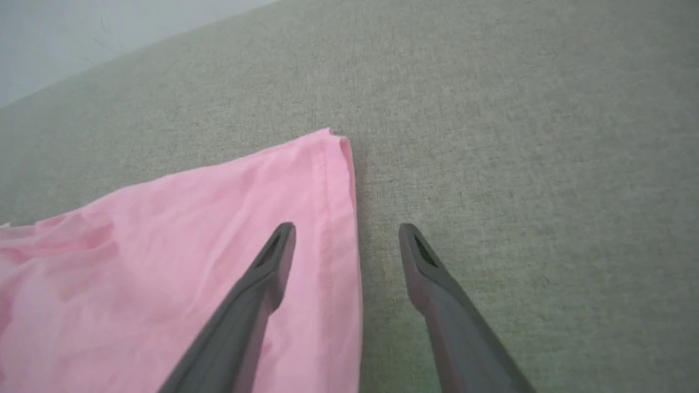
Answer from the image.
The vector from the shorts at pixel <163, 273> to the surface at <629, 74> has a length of 26.5 cm.
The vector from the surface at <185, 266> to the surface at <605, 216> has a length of 19.0 cm.
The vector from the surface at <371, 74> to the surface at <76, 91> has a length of 34.5 cm.
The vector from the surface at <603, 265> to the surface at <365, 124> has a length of 12.7 cm.
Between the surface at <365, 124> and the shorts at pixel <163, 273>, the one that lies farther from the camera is the surface at <365, 124>.
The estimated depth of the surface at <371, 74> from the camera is 17.7 cm.
